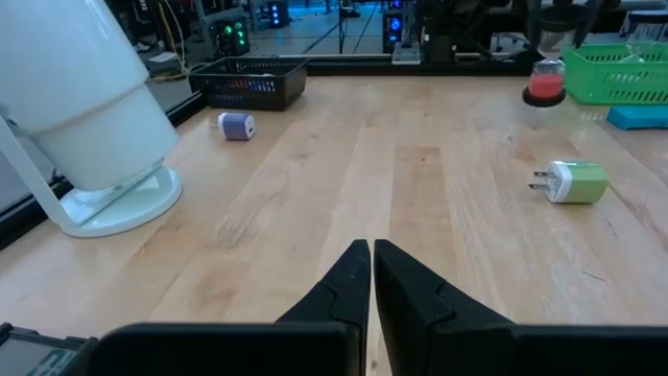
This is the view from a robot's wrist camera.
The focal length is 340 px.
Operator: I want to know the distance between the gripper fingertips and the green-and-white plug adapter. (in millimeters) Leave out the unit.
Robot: 228
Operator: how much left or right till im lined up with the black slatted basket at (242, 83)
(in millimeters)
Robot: left by 143
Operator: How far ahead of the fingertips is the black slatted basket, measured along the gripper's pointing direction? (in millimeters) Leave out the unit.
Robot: 400
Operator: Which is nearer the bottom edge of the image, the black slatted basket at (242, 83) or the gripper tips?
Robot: the gripper tips
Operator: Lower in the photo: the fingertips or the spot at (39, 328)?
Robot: the spot at (39, 328)
